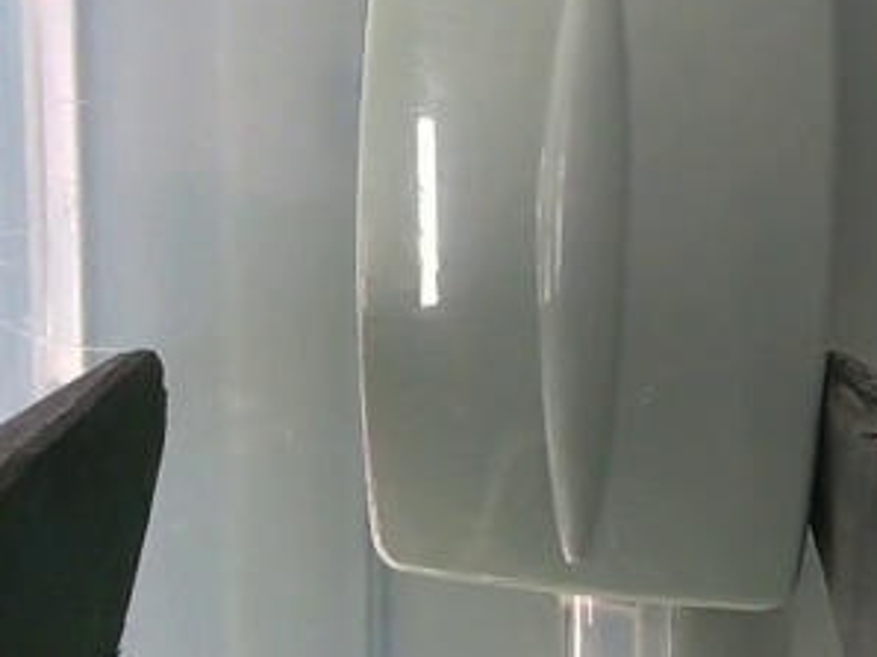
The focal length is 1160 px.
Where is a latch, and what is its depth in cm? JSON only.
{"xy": [595, 307], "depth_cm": 12.5}
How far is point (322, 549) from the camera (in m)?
0.18
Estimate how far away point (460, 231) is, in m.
0.13
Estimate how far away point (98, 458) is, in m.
0.13
